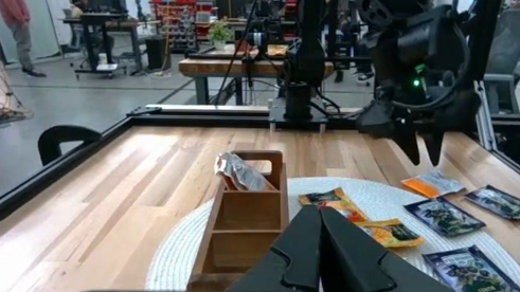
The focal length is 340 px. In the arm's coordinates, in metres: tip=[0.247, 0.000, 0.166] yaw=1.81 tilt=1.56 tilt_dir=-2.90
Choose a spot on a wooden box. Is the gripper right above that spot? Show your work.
Wooden box: pixel (249, 215)
Where the gripper would land: below the image
Offset right in the image ≈ -0.060 m
Offset up in the image ≈ 0.240 m
Image right, in the arm's axes = (cos(yaw), sin(yaw)) = (cos(1.81), sin(1.81)) = (-0.237, 0.972)
Image up, in the arm's axes = (-sin(yaw), cos(yaw)) = (-0.972, -0.237)
Move = offset right * image right + offset up * image up = -0.060 * (-0.237, 0.972) + 0.240 * (-0.972, -0.237) = (-0.219, -0.115) m
Goal = tip + move = (0.247, 0.000) + (-0.219, -0.115) = (0.028, -0.115) m
Length of the move = sqrt((-0.219)^2 + (-0.115)^2) = 0.247 m
Lined up (within 0.02 m)? 0.247 >= 0.02, so no
